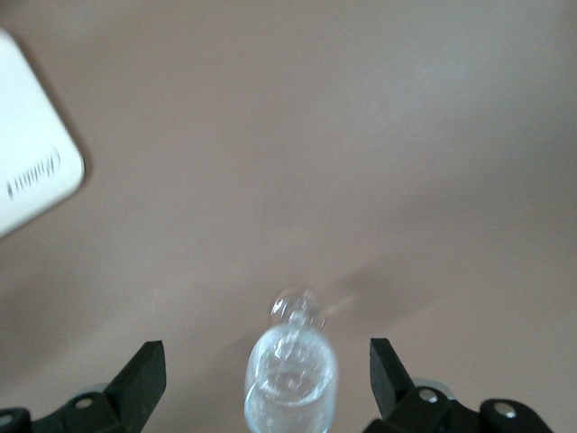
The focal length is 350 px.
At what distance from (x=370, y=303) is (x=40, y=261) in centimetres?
44.2

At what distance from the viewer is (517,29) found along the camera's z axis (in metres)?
0.405

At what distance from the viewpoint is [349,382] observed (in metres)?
0.447

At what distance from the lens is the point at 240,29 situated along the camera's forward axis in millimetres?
427

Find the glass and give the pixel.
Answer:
(293, 375)

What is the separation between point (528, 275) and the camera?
1.386ft

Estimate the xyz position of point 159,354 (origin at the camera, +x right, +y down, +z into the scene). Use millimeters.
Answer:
(-55, 57, 144)

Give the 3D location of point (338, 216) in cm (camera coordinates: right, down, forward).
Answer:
(6.0, -0.2, 43.4)

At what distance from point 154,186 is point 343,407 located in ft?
1.234

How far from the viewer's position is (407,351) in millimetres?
439

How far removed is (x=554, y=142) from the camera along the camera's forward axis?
41.1cm

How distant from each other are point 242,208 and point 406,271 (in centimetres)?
21.8

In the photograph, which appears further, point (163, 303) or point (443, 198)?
point (163, 303)

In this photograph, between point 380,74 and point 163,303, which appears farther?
point 163,303

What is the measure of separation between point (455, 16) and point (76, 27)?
1.540 feet

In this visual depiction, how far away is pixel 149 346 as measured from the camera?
140mm

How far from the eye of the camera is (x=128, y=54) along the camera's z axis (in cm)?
43.8
